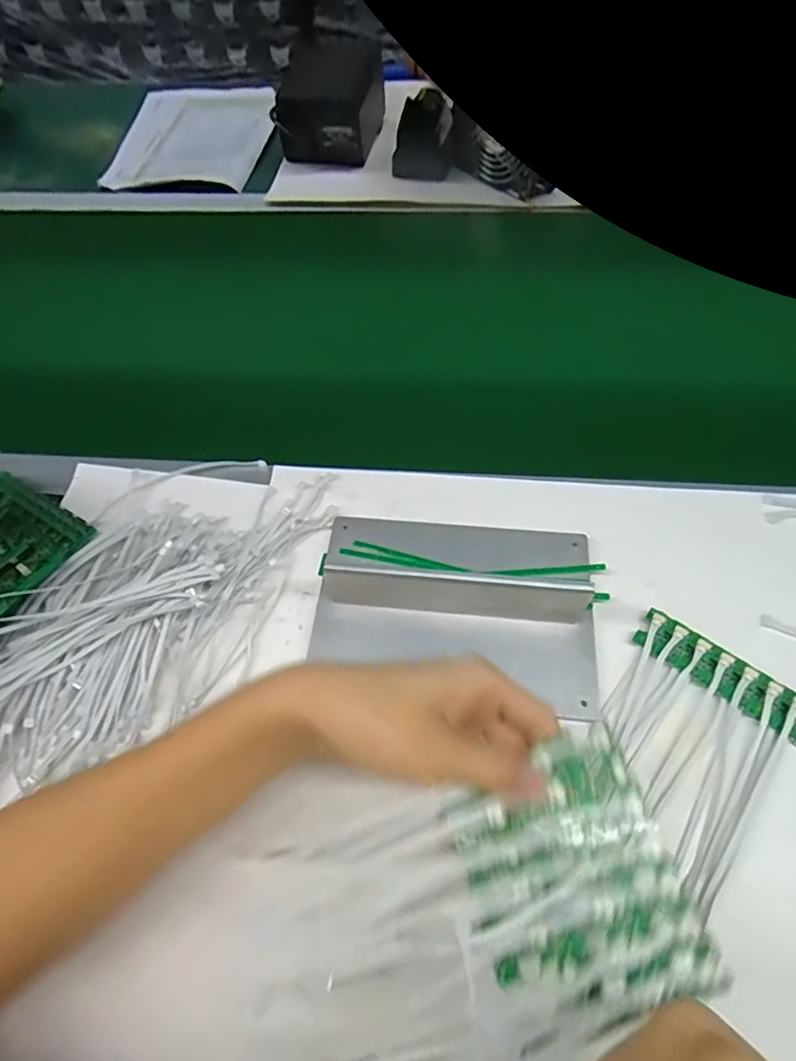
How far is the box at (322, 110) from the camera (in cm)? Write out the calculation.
Endpoints: (332, 37), (332, 166)
Real size ~ 17.5 cm
Apparent size = 166 - 37 = 129 px
Focal length ~ 550 px
Distance = focal length * real size / apparent size = 550 * 17.5 / 129 = 74.6 cm
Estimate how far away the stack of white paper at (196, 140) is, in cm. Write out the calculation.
Endpoints: (98, 185), (272, 90)
Real size ~ 28.9 cm
Apparent size = sqrt((272 - 98)**2 + (185 - 90)**2) = 198 px
Distance = focal length * real size / apparent size = 550 * 28.9 / 198 = 80.3 cm
